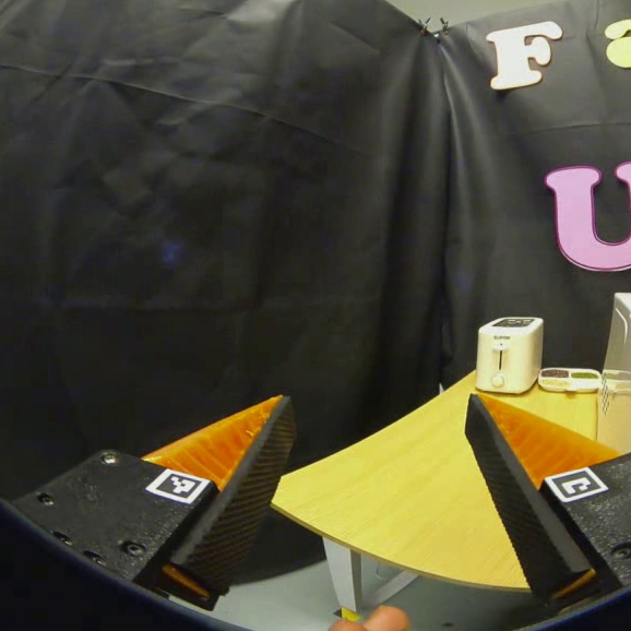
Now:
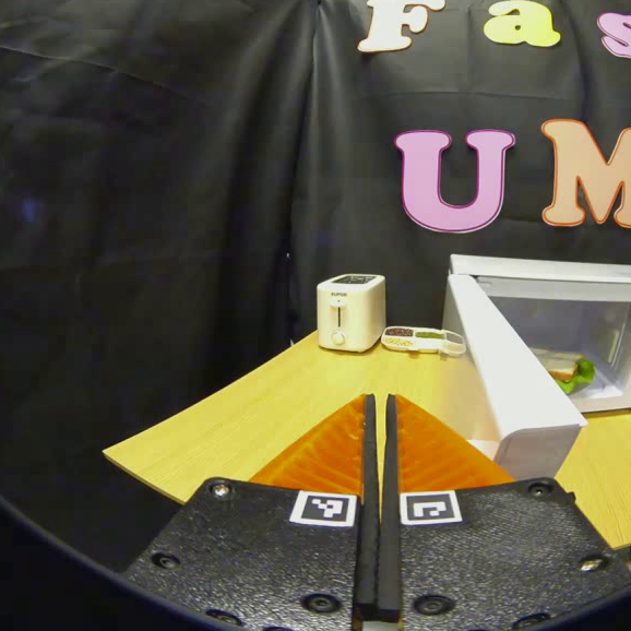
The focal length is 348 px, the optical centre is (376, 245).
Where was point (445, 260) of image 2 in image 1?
[606, 299]
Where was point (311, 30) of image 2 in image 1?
[439, 70]
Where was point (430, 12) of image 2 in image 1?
[551, 42]
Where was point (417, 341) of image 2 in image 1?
[574, 381]
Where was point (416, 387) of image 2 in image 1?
[576, 424]
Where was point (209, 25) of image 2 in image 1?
[345, 71]
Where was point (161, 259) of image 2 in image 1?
[324, 304]
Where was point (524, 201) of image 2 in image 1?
out of view
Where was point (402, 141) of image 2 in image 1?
[552, 180]
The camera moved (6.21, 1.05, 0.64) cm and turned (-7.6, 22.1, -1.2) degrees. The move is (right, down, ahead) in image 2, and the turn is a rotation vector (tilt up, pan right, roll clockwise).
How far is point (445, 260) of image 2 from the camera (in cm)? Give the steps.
In image 1: (606, 299)
Lens distortion: too large to triangulate
Depth by eye ≈ 88.4 cm
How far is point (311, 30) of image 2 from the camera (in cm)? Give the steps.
In image 1: (439, 70)
Lens distortion: too large to triangulate
Depth by eye ≈ 98.3 cm
